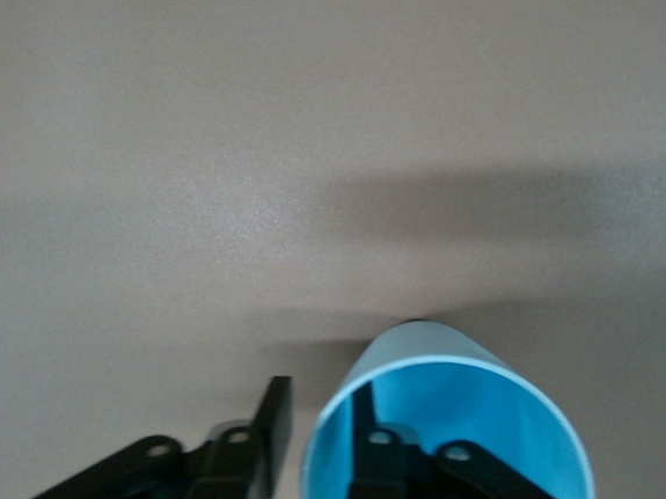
(1) Tell me the distance between the camera and the point at (187, 375). No need to be exact.
Solution: Estimated at 212 mm.
(2) If you stretched a string from the point at (187, 375) straight to the point at (285, 160), how long would it be? No need to be exact.
Solution: That's roughly 110 mm.
(3) distance from camera to the point at (59, 306)? No need to be exact.
Solution: 217 mm or so.
(4) Find the depth of the point at (51, 336). No need to be exact.
Solution: Estimated at 219 mm.
(5) How far back from the lens is the point at (133, 301)? No need to be exact.
Solution: Close to 212 mm.
